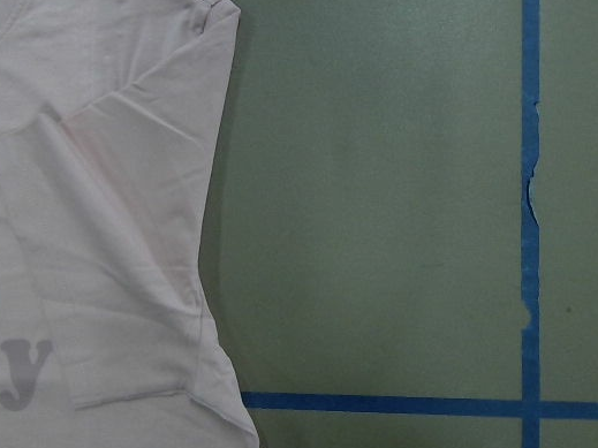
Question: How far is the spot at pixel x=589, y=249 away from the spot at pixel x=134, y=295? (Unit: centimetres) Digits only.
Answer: 26.5

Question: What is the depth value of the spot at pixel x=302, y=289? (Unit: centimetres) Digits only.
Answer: 31.8

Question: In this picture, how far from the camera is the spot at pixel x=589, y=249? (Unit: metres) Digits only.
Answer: 0.304

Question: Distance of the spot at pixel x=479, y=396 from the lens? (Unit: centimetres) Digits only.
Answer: 30.8

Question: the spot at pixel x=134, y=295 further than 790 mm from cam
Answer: no

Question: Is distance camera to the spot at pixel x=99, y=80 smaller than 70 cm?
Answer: yes

